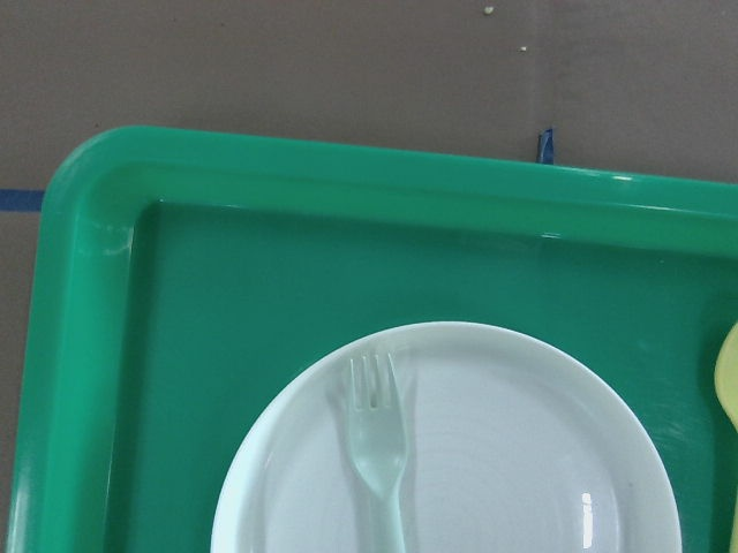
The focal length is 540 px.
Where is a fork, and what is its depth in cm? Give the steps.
Location: (377, 437)
Edges: (351, 457), (407, 451)
Apparent size = √((407 - 351)² + (457 - 451)²) = 56 px
Actual size ≈ 2.4 cm
Distance from the camera = focal length · actual size / apparent size = 540 · 2.4 / 56 = 23.1 cm
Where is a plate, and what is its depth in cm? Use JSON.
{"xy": [532, 460], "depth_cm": 22.7}
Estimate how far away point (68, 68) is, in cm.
23.6
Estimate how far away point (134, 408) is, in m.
0.230
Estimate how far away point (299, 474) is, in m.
0.224
